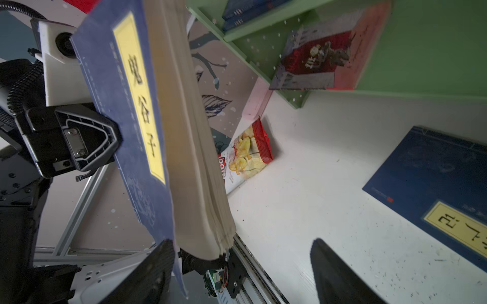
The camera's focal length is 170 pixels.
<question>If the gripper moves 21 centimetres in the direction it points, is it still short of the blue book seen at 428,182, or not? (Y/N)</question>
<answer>N.</answer>
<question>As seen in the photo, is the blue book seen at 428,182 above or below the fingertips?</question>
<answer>Above.</answer>
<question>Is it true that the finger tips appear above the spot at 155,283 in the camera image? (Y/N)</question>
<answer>Y.</answer>
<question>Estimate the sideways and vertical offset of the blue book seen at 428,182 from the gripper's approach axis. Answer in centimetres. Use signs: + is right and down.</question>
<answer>26.9, 6.1</answer>
